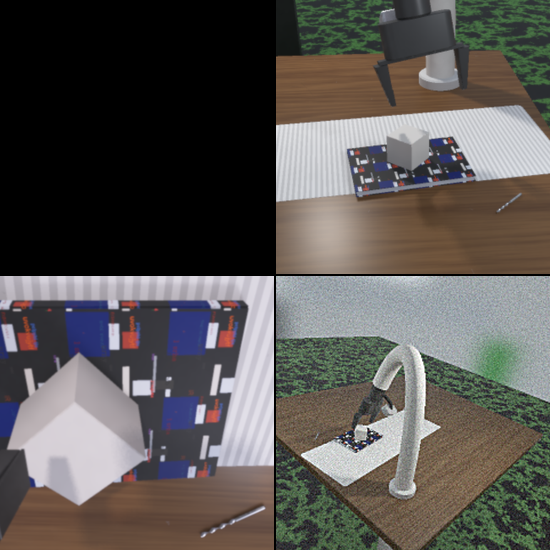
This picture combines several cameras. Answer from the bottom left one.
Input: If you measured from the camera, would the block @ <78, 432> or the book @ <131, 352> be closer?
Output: block
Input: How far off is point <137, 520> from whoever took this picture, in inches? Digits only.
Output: 11.3
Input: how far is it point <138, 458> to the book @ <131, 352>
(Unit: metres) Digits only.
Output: 0.056
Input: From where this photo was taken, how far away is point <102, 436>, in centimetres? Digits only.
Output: 16.1
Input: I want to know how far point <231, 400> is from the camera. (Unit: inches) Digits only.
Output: 8.9
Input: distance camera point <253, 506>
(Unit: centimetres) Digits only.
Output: 29.0
